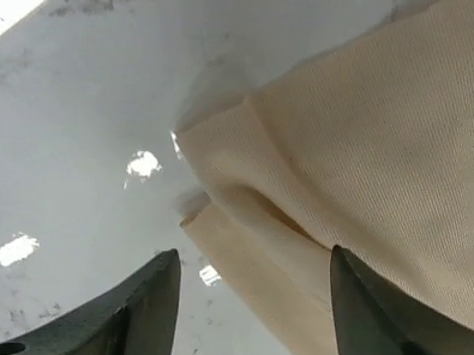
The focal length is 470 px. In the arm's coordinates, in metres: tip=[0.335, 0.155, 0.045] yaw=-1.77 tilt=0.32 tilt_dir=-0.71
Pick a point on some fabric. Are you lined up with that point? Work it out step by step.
Fabric: pixel (455, 146)
Going straight down, the gripper lands at: (241, 212)
Error right in the picture ≈ 0.079 m
Error up in the picture ≈ 0.020 m
Picture right, in the arm's axes = (cos(yaw), sin(yaw)) = (cos(-1.77), sin(-1.77)) = (-0.198, -0.980)
Picture up, in the arm's axes = (-sin(yaw), cos(yaw)) = (0.980, -0.198)
Move = error right · picture right + error up · picture up = 0.079 · (-0.198, -0.980) + 0.020 · (0.980, -0.198) = (0.004, -0.081) m
New position = tip + move = (0.335, 0.155) + (0.004, -0.081) = (0.339, 0.074) m
Distance to move = √(0.004² + (-0.081)²) = 0.081 m
Lined up (within 0.02 m)? 0.081 ≥ 0.02, so no
